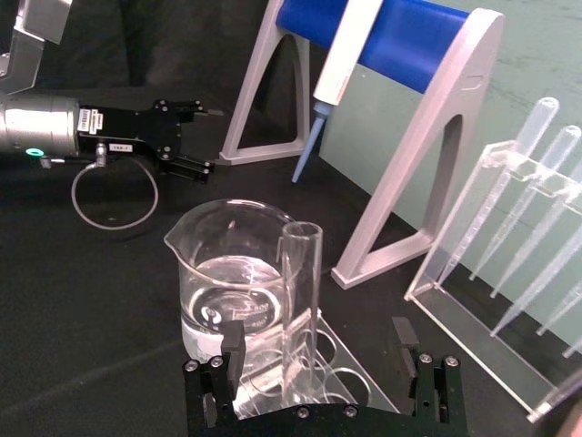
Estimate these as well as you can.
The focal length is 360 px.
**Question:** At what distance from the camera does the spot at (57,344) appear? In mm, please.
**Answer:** 298mm

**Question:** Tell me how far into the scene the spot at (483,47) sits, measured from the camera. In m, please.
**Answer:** 0.283m

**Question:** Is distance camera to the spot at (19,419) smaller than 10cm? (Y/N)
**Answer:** N

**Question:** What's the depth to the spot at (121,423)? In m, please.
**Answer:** 0.261m

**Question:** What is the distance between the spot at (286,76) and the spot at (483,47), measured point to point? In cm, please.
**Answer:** 68.0cm

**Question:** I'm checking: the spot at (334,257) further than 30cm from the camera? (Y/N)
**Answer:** Y

